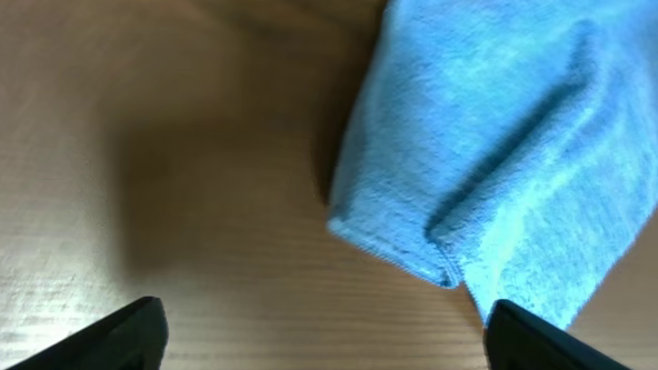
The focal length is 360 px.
In this photo, of the cloth at (x=498, y=156) and the point at (x=334, y=189), the one closer to the camera is the point at (x=334, y=189).
The distance separating the cloth at (x=498, y=156) and the point at (x=626, y=140) is roughly 0.129 metres.
Between the point at (x=471, y=166) and the point at (x=212, y=358), the more distant from the lens is the point at (x=471, y=166).
distance from the point at (x=589, y=7) to the point at (x=323, y=19) is roughly 0.190 metres
The distance between the camera and the point at (x=589, y=7) comes out to 0.235 metres.
